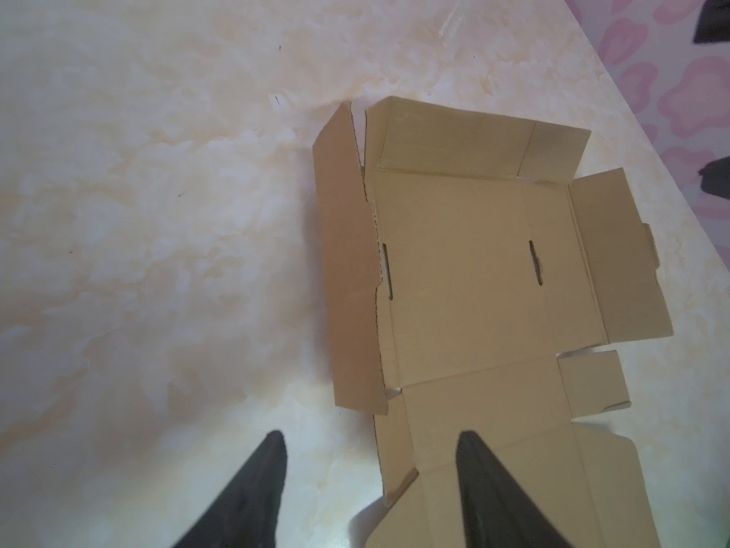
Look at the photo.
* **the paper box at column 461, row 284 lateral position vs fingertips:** 0.08 m right
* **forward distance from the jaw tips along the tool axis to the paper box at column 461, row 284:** 0.16 m
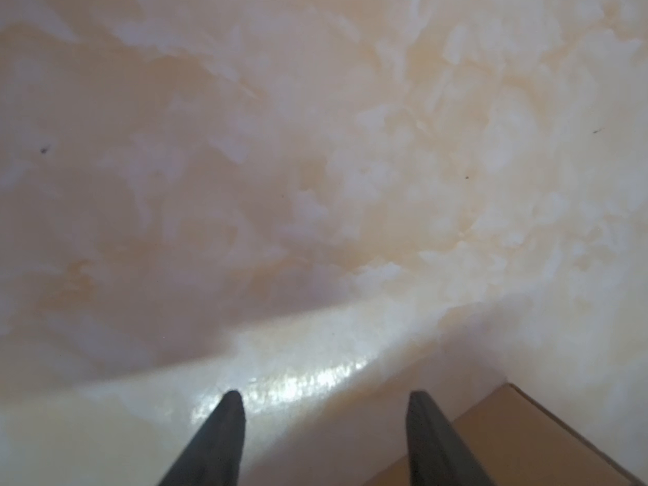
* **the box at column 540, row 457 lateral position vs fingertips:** 0.07 m right
